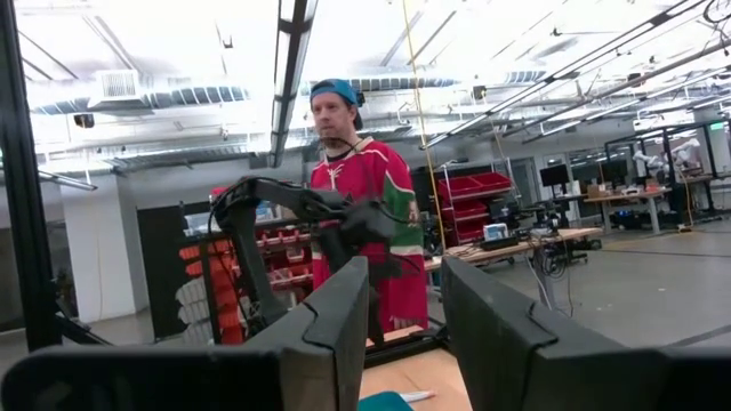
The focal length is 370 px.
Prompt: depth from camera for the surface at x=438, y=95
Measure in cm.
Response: 510.8 cm

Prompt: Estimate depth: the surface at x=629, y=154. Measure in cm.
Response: 535.3 cm

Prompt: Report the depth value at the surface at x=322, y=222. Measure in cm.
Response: 61.1 cm

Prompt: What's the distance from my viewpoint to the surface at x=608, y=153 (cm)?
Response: 542.8 cm

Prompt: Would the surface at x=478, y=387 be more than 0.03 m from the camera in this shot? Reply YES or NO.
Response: YES

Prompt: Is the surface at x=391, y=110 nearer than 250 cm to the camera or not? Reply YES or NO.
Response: NO

